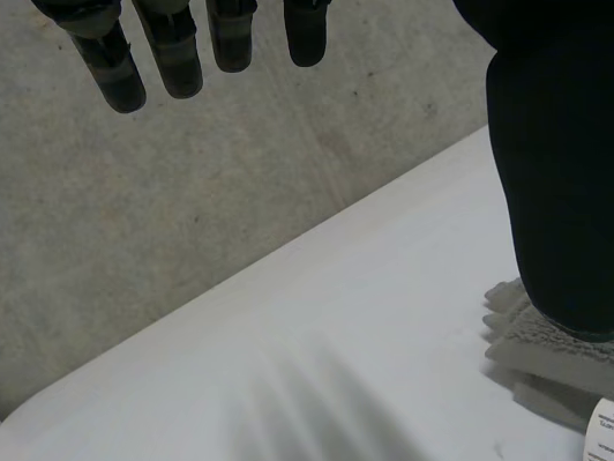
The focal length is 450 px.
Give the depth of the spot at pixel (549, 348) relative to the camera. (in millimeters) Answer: 212 mm
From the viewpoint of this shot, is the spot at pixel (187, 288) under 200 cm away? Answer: Yes
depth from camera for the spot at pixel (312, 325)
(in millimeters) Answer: 414 mm
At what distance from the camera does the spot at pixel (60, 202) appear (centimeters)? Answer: 60.9 cm
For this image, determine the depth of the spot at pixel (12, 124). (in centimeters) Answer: 58.2 cm
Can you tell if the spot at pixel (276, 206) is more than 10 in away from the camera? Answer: Yes
